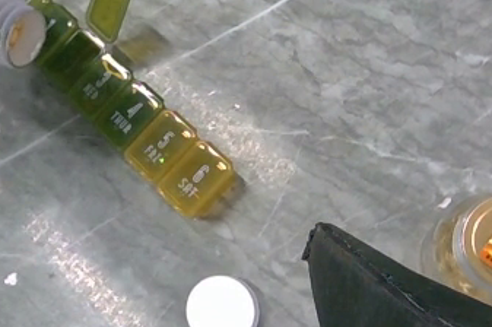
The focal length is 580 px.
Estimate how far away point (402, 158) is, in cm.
31.8
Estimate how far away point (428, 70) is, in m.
0.33
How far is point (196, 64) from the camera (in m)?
0.37
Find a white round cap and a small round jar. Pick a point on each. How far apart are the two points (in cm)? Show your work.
White round cap: pixel (222, 311), depth ≈ 31.7 cm
Small round jar: pixel (466, 228), depth ≈ 21.6 cm
Gap across the image ≈ 10.0 cm
Depth gap = 31.7 - 21.6 = 10.1 cm
Total distance = √(gap across the image² + depth gap²) = √(10.0² + 10.1²) = 14.2 cm
